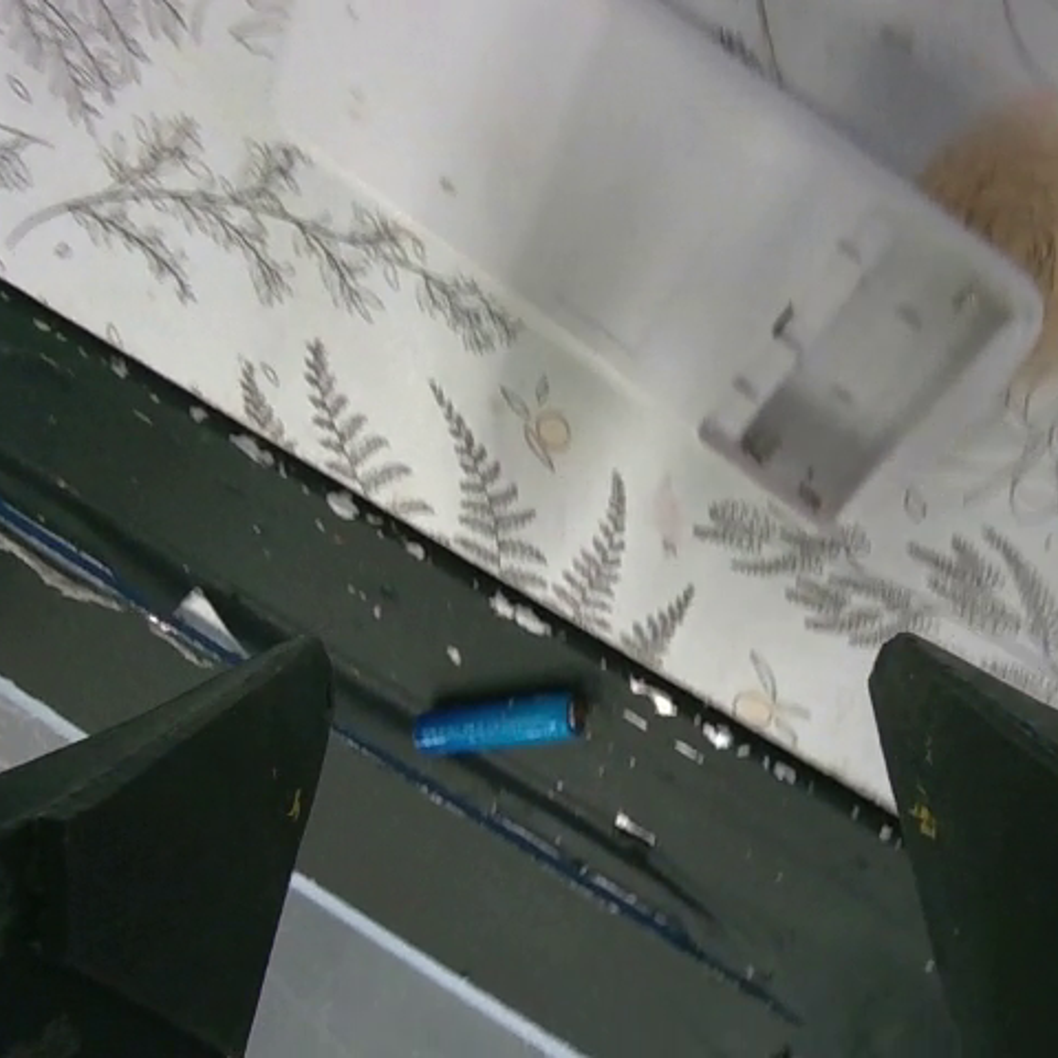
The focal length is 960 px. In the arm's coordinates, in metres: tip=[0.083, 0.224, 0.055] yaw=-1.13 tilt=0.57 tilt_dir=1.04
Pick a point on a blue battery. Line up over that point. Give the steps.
Blue battery: at (516, 721)
Spot straight below the gripper: (690, 532)
Error right in the picture ~ -0.037 m
Error up in the picture ~ -0.048 m
Picture right, in the arm's axes = (cos(yaw), sin(yaw)) = (cos(-1.13), sin(-1.13)) = (0.427, -0.904)
Picture up, in the arm's axes = (-sin(yaw), cos(yaw)) = (0.904, 0.427)
Move = error right * picture right + error up * picture up = -0.037 * (0.427, -0.904) + (-0.048) * (0.904, 0.427) = (-0.059, 0.013) m
Goal = tip + move = (0.083, 0.224) + (-0.059, 0.013) = (0.024, 0.237) m
Length of the move = sqrt((-0.059)**2 + 0.013**2) = 0.060 m
Already lined up (within 0.02 m)? 0.060 >= 0.02, so no
